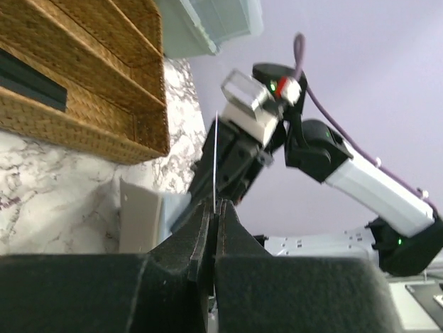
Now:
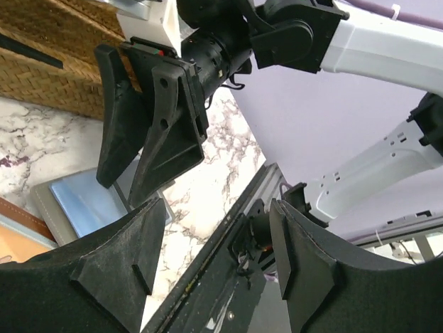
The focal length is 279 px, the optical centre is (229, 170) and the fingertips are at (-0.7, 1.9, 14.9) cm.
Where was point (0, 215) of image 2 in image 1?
out of view
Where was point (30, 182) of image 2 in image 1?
[18, 226]
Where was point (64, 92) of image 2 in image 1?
[73, 136]
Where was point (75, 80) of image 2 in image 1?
[89, 130]
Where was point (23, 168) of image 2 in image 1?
[12, 210]
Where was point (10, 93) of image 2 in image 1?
[17, 131]
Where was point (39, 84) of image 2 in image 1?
[53, 128]
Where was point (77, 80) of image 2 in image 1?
[91, 130]
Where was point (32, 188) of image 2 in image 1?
[18, 234]
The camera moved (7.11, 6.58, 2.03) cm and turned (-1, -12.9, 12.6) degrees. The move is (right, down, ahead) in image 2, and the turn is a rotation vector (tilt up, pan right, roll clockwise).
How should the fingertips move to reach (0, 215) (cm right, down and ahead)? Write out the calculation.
Match in image 1: out of view, so can't triangulate
Depth by eye ~ 21.7 cm
Right of the camera ~ -18.1 cm
Down from the camera ~ 3.5 cm
From the fingertips = (right, down, depth) - fingertips = (-18.1, 3.5, 21.7) - (-0.7, 1.9, 14.9) = (-17.4, 1.6, 6.8) cm
If I closed now, would that point be between the fingertips? no
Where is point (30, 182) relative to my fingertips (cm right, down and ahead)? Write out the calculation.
Match in image 1: (18, 226)
Lens distortion: small
Corrected for the turn = (18, 226) rotated by (1, 12.9, -12.6) degrees = (118, 247)
Parallax in x = 118 - 30 = 88 px
Pixels from centre = 118 - 229 = -111 px
Depth = (focal length * move right - pixels from centre * move ahead) / parallax = (279 * 7.11 - (-111) * 2.03) / 88 = (1983.69 - (-225.33)) / 88 = 2209.02 / 88 = 25.1 cm
Right of the camera ~ -18.1 cm
Down from the camera ~ 1.1 cm
From the fingertips = (right, down, depth) - fingertips = (-18.1, 1.1, 25.1) - (-0.7, 1.9, 14.9) = (-17.4, -0.8, 10.2) cm
If I closed now, would that point be between the fingertips? no
